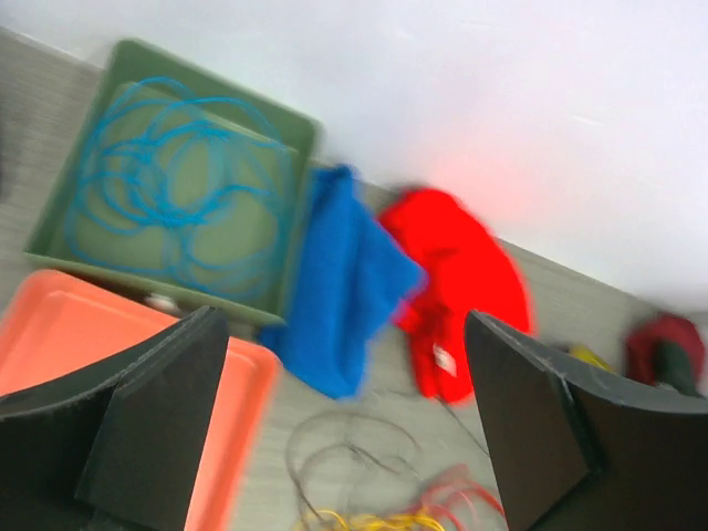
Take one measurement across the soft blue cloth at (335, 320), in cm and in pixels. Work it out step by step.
Physical size ≈ 17.1 cm
Edges: (313, 387), (371, 215)
Size in the image = √((371 − 313)² + (387 − 215)²) = 182 px
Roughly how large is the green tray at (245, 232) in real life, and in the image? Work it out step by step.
Physical size ≈ 19.0 cm
Edges: (72, 148), (305, 221)
Size in the image = √((305 − 72)² + (221 − 148)²) = 244 px
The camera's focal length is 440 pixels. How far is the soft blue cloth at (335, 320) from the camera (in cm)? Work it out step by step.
Depth = focal length × physical size ÷ size in the image = 440 × 17.1 ÷ 182 = 41.3 cm
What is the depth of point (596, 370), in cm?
9.2
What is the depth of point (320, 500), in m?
0.393
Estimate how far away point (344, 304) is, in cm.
39.5
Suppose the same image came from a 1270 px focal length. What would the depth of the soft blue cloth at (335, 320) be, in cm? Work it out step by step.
Depth = focal length × physical size ÷ size in the image = 1270 × 17.1 ÷ 182 = 119.3 cm
